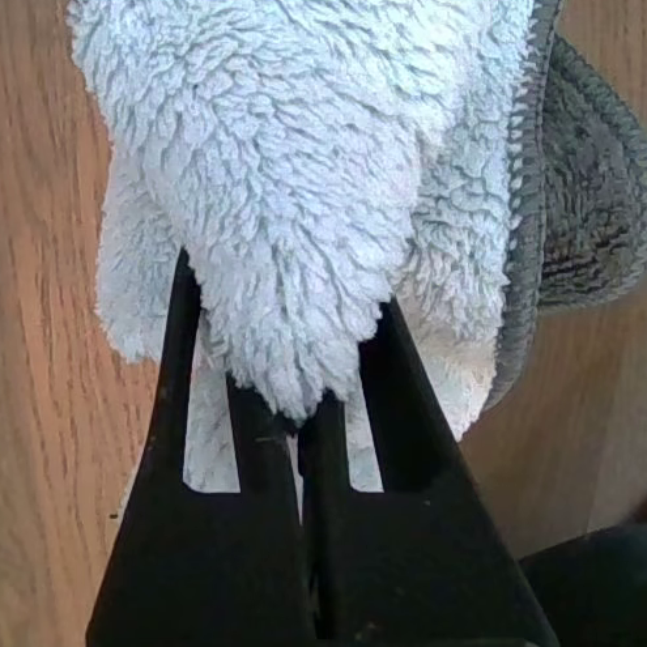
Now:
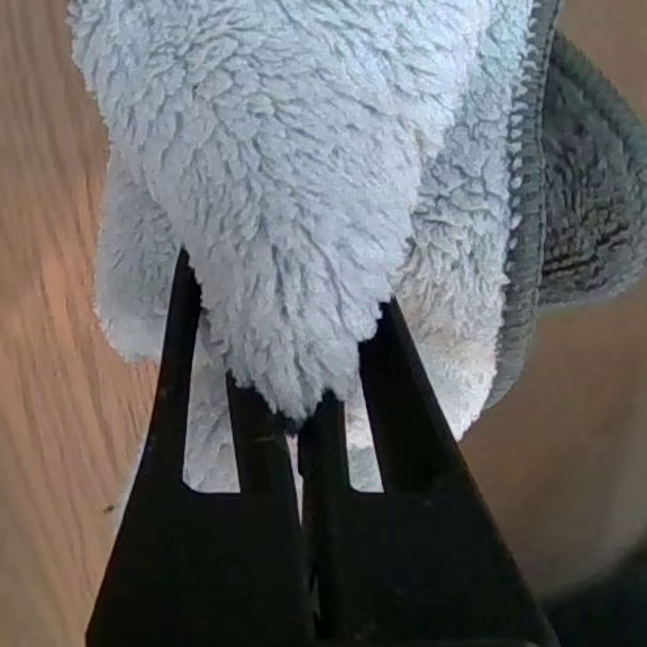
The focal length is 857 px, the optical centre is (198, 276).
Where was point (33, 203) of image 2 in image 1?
[77, 85]
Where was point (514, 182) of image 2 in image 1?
moved
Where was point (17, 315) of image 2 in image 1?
[48, 200]
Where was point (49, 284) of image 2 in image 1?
[80, 170]
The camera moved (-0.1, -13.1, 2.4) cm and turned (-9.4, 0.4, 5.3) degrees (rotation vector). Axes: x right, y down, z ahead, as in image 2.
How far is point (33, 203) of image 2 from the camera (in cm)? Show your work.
Match in image 1: (77, 85)
Lens distortion: small
With the camera's turn undone = (77, 85) rotated by (9.4, -0.4, -5.3) degrees = (40, -56)
Parallax in y = -56 - 203 = -259 px
Pixels from centre = -56 - 276 = -332 px
Depth = (focal length * move down - pixels from centre * move ahead) / parallax = (857 * (-13.1) - (-332) * 2.4) / (-259) = (-11226.7 - (-796.8)) / (-259) = -10429.9 / (-259) = 40.3 cm
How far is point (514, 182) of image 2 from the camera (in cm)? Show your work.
Match in image 1: it moved, so can't triangulate
Estimated depth ~ 12.5 cm
